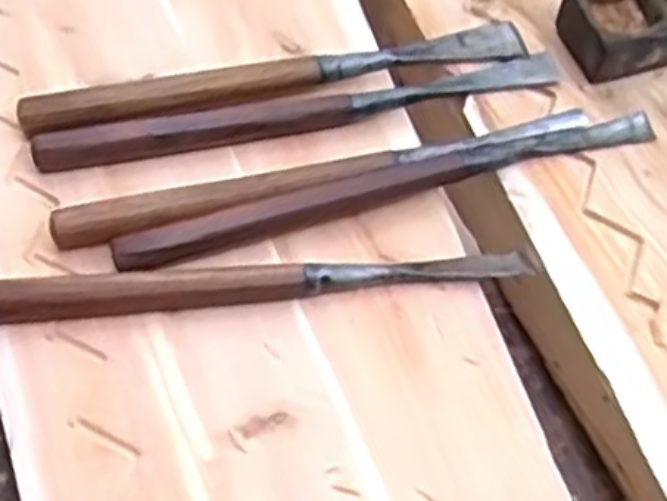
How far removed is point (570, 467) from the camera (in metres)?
0.444

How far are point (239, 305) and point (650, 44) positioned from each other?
0.239m

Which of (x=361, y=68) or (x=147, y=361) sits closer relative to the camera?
(x=147, y=361)

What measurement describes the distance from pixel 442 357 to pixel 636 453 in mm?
87

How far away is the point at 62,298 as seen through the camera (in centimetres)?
39.9

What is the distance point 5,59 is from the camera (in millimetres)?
489

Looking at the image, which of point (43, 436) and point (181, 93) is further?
point (181, 93)

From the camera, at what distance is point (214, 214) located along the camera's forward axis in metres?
0.419

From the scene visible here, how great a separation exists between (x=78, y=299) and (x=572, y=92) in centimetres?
26.1

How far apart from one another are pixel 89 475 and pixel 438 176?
0.660 ft

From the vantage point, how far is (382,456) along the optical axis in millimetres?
378

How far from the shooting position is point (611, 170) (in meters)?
0.446

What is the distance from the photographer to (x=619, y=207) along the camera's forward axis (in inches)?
17.12

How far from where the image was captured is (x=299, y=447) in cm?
37.8

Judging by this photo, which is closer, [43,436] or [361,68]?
[43,436]

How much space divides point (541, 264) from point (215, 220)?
0.483ft

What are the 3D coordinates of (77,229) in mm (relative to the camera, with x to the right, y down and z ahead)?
(-113, -9, 413)

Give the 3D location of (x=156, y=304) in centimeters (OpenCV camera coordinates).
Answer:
(-7.6, 2.3, 40.5)

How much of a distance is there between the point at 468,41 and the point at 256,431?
23.1 cm

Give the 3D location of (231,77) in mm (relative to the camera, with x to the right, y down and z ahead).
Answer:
(-50, -86, 463)

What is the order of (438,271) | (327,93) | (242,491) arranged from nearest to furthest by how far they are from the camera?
1. (242,491)
2. (438,271)
3. (327,93)

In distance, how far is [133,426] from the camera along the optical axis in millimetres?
381

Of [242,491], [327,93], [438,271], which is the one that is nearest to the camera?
[242,491]
